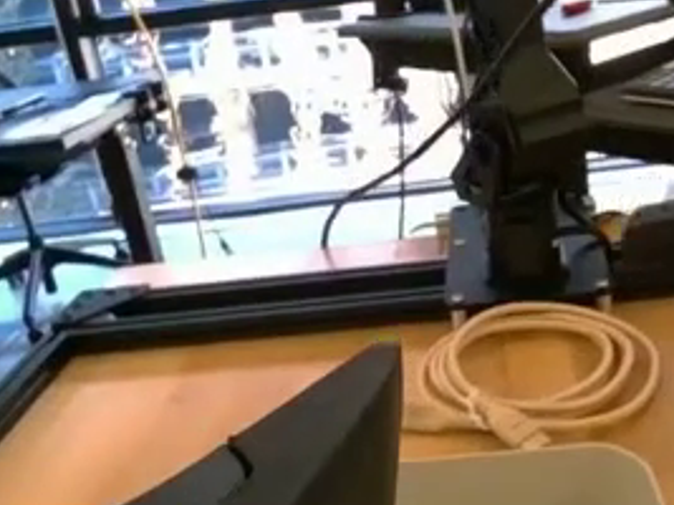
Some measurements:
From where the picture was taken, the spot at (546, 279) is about 60 centimeters away.
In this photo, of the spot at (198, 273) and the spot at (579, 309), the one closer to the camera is the spot at (579, 309).
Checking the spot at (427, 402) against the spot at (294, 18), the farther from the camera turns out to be the spot at (294, 18).
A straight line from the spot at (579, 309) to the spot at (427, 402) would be 13 centimeters long.
